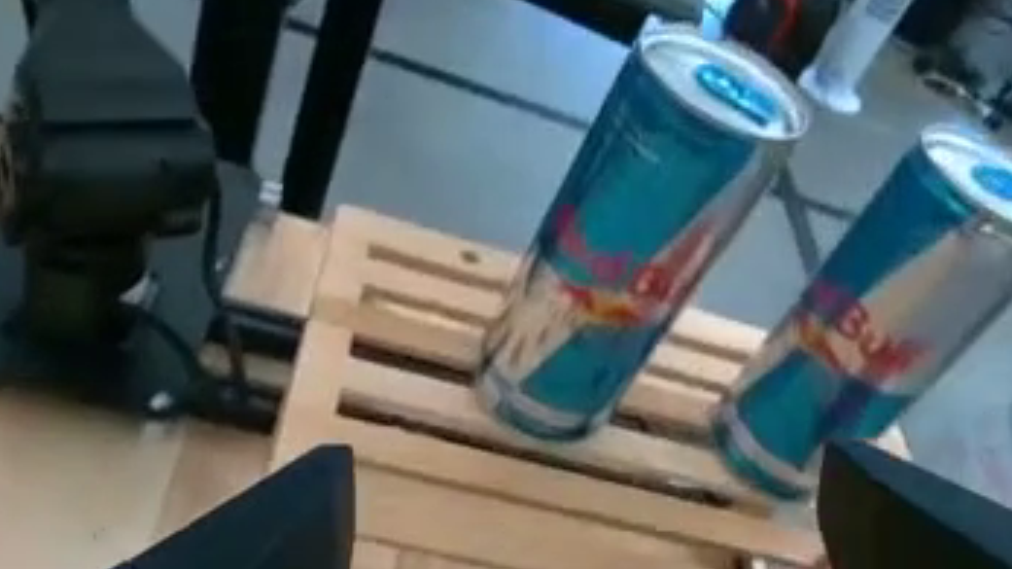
Question: If the camera were level and pointing due north, would the blue can seen at column 701, row 121 be toward the east or west?
Answer: east

Question: Sweeping sideways from the photo's centre, which direction gets you to the edge without ever passing the blue can seen at column 701, row 121, right or left?
Answer: left

